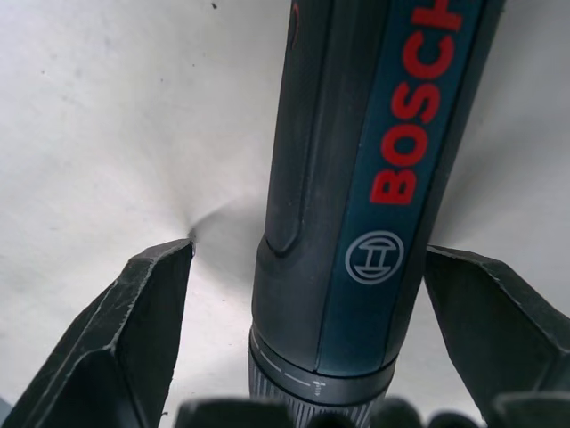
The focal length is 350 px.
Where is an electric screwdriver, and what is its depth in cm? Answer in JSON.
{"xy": [380, 78], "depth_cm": 5.5}
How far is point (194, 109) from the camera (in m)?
0.08
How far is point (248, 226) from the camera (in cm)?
9.8
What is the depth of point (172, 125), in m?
0.08
